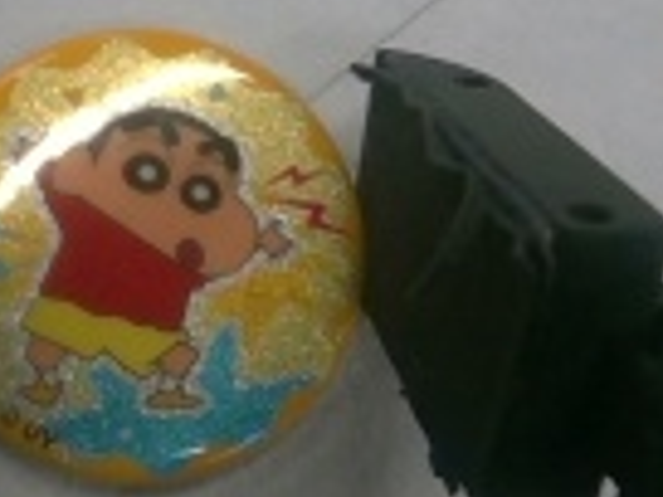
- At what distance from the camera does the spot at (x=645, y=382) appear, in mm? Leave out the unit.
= 85
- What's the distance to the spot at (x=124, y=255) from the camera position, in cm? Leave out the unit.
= 9.0
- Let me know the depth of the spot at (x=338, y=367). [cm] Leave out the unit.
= 9.7
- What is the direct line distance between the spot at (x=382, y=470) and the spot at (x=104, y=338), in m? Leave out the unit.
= 0.033
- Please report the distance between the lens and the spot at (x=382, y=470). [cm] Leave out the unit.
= 10.8
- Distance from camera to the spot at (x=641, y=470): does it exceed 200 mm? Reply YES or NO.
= NO
